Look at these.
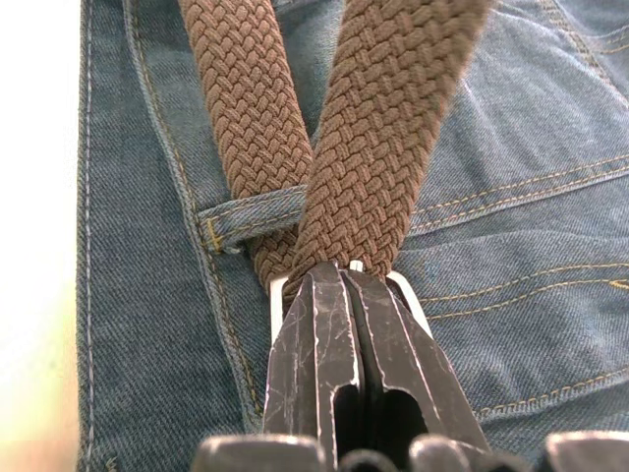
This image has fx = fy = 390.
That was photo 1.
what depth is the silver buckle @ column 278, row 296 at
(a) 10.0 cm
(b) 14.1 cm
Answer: a
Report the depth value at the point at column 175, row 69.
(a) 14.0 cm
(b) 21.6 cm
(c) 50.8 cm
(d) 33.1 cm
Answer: a
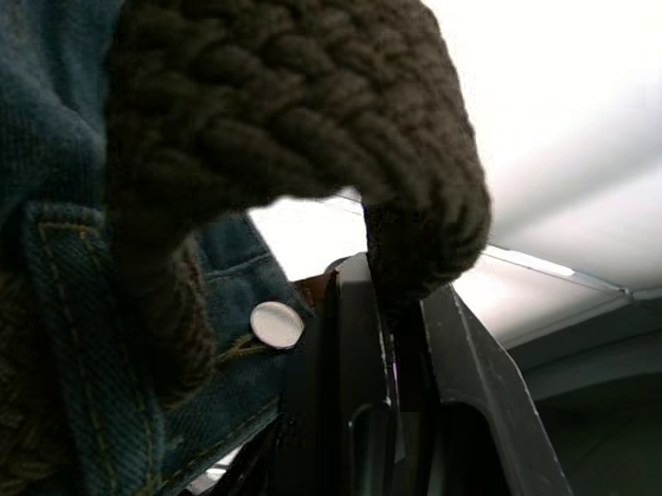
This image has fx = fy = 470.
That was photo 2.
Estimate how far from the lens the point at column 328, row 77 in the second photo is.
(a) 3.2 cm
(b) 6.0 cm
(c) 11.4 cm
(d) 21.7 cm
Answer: b
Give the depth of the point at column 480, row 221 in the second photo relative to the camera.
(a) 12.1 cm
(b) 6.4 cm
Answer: b
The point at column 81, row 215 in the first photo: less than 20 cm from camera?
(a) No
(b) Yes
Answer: b
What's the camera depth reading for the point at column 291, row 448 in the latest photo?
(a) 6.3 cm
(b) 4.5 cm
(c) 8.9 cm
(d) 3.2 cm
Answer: a
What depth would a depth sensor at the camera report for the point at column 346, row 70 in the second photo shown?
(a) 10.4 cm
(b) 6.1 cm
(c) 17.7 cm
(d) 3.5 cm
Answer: b
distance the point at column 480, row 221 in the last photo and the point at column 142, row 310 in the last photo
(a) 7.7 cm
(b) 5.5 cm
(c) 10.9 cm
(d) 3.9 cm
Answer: b
